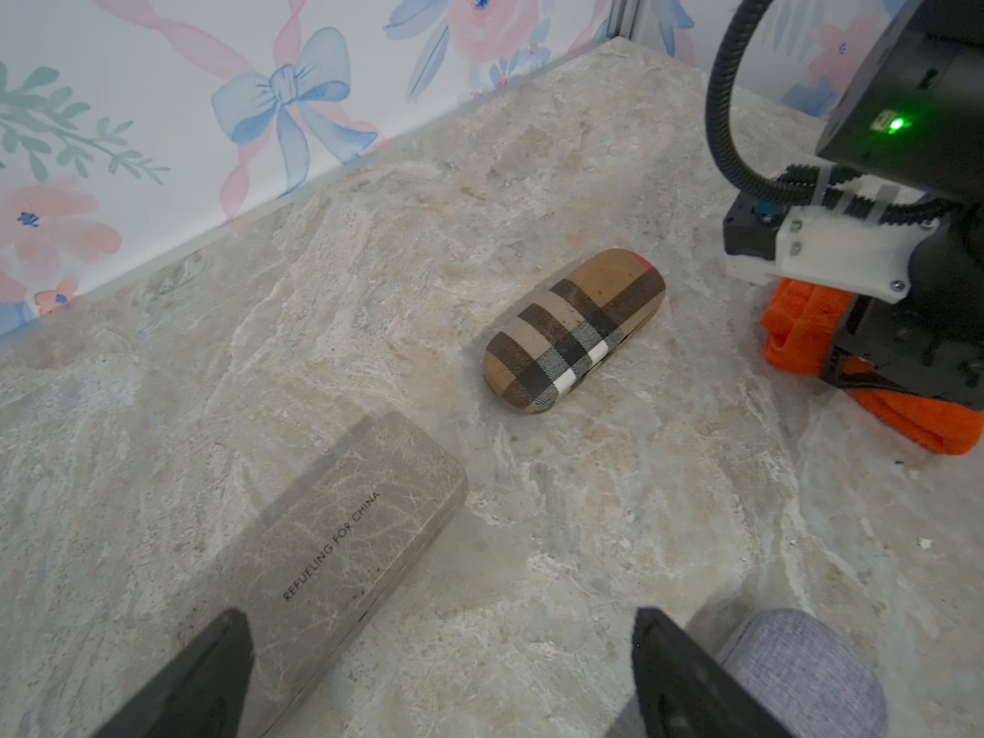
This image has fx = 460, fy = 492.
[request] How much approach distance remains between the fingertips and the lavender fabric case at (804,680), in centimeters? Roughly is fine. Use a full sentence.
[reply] The forward distance from the fingertips along the gripper's axis to the lavender fabric case at (804,680) is 6 cm.
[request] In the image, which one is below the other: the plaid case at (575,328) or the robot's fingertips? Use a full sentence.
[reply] The robot's fingertips appear below the plaid case at (575,328) in the image.
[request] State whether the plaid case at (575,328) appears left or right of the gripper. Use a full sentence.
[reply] For alignment with the plaid case at (575,328), the direction of travel is right.
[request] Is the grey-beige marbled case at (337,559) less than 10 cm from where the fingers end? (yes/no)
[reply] No
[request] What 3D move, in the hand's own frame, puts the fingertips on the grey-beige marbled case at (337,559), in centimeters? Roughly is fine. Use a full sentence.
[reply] Measured from the fingertips in gripper coordinates, the grey-beige marbled case at (337,559) lies 6 cm to the left, 11 cm down and 11 cm forward.
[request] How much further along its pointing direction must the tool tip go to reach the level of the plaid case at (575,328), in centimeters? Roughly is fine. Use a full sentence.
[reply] The forward distance from the fingertips along the gripper's axis to the plaid case at (575,328) is 23 cm.
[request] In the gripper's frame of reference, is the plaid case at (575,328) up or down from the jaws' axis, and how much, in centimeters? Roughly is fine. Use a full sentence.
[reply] The up/down offset of the plaid case at (575,328) from the tool axis, in the gripper's frame, is 3 cm down.
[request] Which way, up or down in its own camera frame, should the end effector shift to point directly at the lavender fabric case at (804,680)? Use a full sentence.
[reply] In this camera frame, the fingers aim at the lavender fabric case at (804,680) once they move down.
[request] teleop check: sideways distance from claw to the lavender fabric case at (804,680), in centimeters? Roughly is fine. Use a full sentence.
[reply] In the left-right direction, the lavender fabric case at (804,680) is displaced from the claw by 16 cm to the right.
